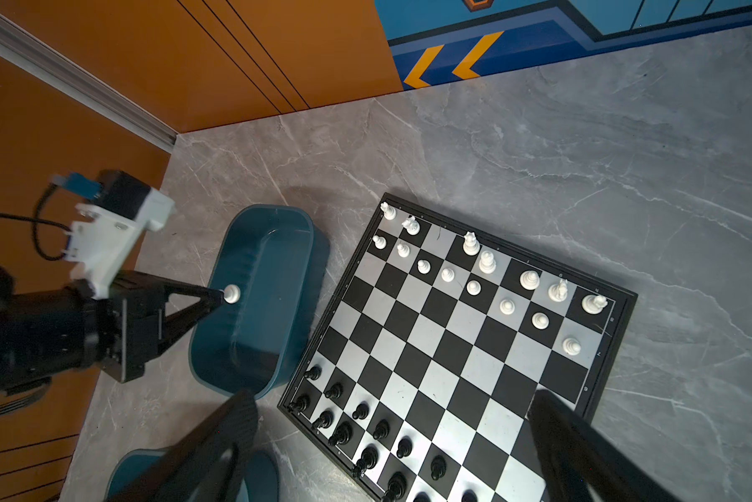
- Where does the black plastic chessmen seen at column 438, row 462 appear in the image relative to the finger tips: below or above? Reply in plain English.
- The black plastic chessmen seen at column 438, row 462 appears below the finger tips in the image.
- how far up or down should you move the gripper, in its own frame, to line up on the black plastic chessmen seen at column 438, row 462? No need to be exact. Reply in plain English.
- In the gripper frame, the vertical correction needed to align with the black plastic chessmen seen at column 438, row 462 is 10 inches down.
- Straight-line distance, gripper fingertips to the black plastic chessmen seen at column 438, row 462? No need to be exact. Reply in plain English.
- 11 inches from the fingertips.
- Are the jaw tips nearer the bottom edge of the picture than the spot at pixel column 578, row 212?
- Yes.
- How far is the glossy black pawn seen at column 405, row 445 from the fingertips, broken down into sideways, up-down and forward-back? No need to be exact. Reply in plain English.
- 1 inch right, 9 inches down and 5 inches forward from the fingertips.
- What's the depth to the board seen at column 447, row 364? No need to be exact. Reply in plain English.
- Depth: 13 inches.
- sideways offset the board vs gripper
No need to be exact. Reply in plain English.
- Close to 3 inches right.
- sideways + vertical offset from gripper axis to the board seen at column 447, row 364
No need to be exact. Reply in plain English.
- To line the gripper up with the board seen at column 447, row 364 in its own frame, it should move 3 inches right and 7 inches down.
